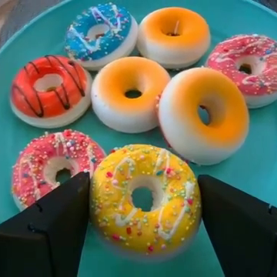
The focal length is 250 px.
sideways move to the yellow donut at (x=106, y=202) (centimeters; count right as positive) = -1.7
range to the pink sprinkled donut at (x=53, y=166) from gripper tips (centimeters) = 4.8
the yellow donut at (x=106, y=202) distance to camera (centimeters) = 9.2
